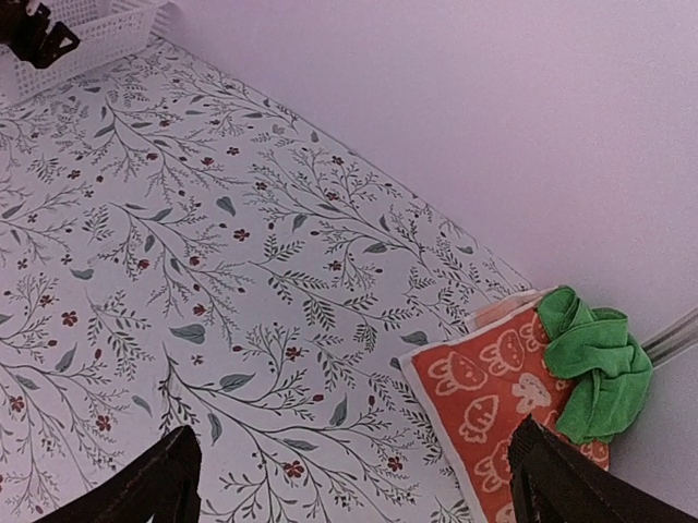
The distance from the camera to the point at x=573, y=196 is 0.388 m.
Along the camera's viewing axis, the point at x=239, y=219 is 0.400 m out.
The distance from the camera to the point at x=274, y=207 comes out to 0.426 m.
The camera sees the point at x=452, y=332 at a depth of 0.399 m.
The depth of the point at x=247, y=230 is 0.395 m.
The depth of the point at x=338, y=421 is 0.306 m.
